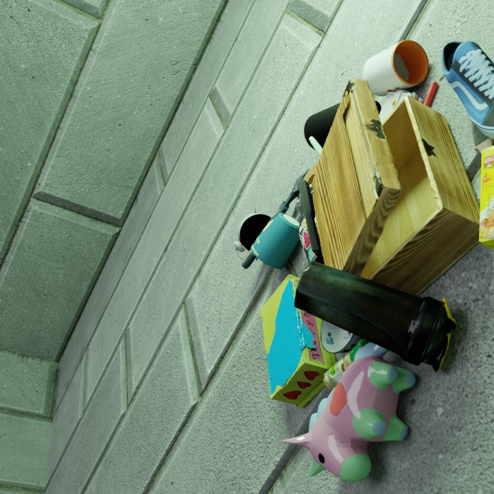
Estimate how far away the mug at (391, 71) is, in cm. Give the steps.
Edges: (368, 85), (426, 54)
Physical span parallel to the image plane ≈ 12.4 cm
Span in the image = √((426 − 368)² + (85 − 54)²) = 66 px
Focal length ≈ 630 px
Depth = focal length × physical span / span in the image = 630 × 12.4 / 66 = 118.4 cm
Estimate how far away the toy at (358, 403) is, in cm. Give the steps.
Edges: (398, 366), (309, 475)
Physical span parallel to the image plane ≈ 20.7 cm
Span in the image = √((398 − 309)² + (475 − 366)²) = 141 px
Depth = focal length × physical span / span in the image = 630 × 20.7 / 141 = 92.5 cm
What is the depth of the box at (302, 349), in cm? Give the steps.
Edges: (290, 275), (303, 407)
Physical span parallel to the image plane ≈ 24.8 cm
Span in the image = √((303 − 290)² + (407 − 275)²) = 133 px
Depth = focal length × physical span / span in the image = 630 × 24.8 / 133 = 117.5 cm
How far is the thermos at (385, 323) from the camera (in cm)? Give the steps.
Edges: (295, 293), (450, 339)
Physical span parallel to the image plane ≈ 22.5 cm
Span in the image = √((450 − 295)² + (339 − 293)²) = 162 px
Depth = focal length × physical span / span in the image = 630 × 22.5 / 162 = 87.5 cm
